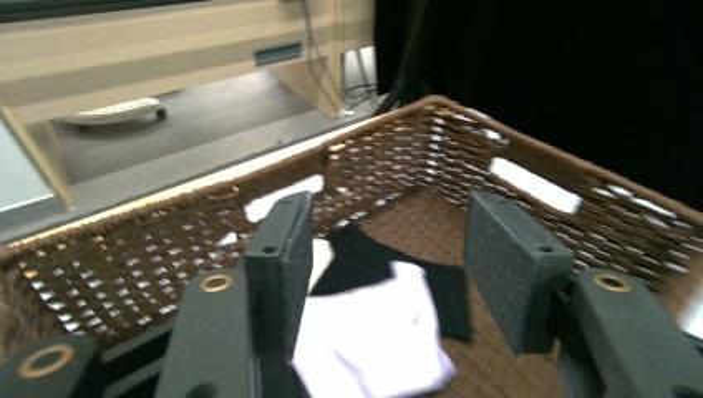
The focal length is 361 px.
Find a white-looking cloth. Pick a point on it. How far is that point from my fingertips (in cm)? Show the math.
Where the fingertips would meet: at (382, 222), depth ≈ 11.4 cm
White-looking cloth: at (373, 332), depth ≈ 26.5 cm
Forward = object depth - fingertip depth = 26.5 - 11.4 = 15.1 cm
Right of the fingertips ≈ 0.7 cm
Down from the fingertips ≈ 9.1 cm
Total distance = √(forward² + right² + down²) = √(15.1² + 0.7² + 9.1²) = 17.6 cm
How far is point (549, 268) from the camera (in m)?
0.071
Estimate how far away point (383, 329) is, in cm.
26.7
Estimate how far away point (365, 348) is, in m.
0.257
